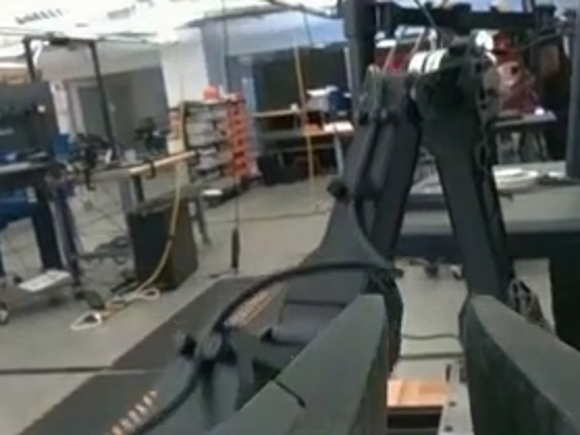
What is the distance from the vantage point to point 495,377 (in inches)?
3.24

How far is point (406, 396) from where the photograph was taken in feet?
3.36

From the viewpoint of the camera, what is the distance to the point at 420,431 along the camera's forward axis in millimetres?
908

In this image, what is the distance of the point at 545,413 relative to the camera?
6.7 centimetres

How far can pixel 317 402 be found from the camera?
0.230 ft

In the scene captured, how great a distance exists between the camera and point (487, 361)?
0.09 meters
